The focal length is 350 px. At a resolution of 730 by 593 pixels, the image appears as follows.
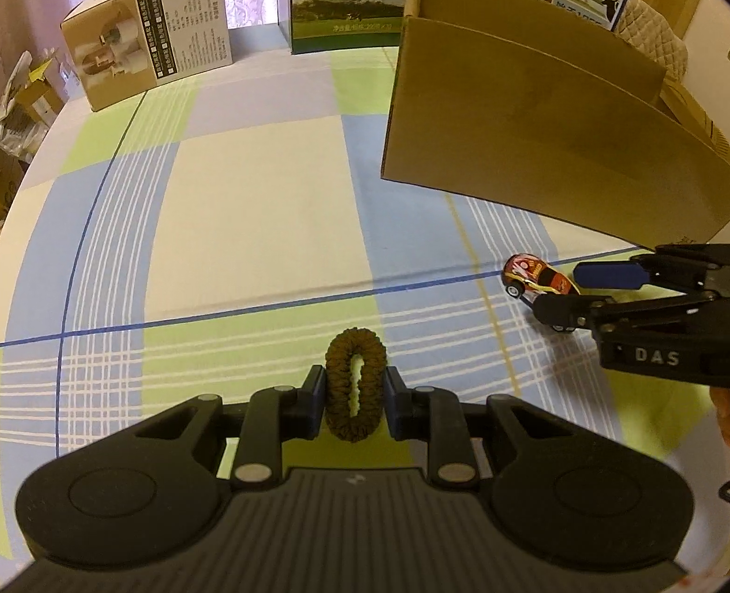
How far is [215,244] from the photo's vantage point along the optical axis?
214 mm

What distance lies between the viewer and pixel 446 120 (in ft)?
0.628

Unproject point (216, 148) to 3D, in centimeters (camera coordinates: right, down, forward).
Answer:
(-12.4, -12.4, 25.4)

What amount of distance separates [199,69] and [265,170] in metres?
0.210

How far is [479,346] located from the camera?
0.656 ft

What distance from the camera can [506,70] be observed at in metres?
0.150

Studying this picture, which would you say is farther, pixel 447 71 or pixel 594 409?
pixel 594 409

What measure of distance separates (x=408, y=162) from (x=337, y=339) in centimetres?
13.9

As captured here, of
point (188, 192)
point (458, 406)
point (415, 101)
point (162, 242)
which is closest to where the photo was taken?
point (458, 406)

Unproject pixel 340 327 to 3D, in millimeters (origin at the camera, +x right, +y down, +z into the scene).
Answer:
(-14, 18, 198)

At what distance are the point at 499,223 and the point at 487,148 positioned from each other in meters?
0.061

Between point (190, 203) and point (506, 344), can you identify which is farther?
point (190, 203)

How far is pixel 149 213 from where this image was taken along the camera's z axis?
0.724ft

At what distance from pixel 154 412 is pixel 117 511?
14.8 centimetres

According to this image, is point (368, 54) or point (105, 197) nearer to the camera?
point (105, 197)

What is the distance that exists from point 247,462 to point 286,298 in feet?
0.472

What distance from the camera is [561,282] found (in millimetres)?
202

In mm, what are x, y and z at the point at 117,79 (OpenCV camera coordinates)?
(-274, -242, 255)

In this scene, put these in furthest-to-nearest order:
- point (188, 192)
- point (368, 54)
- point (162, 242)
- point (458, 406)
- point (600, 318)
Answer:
point (368, 54), point (188, 192), point (162, 242), point (600, 318), point (458, 406)

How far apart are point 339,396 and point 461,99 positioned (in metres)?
0.175

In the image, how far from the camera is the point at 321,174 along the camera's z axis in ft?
0.814

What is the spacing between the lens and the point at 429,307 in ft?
0.684

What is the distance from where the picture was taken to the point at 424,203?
0.799 feet
